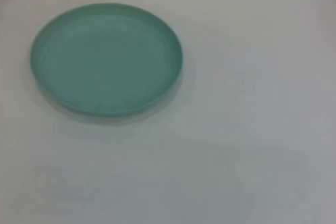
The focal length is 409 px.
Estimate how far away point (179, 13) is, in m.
0.628
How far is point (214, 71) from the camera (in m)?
0.571
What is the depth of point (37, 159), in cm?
48.6
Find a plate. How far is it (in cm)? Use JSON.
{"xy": [106, 59], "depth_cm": 56.9}
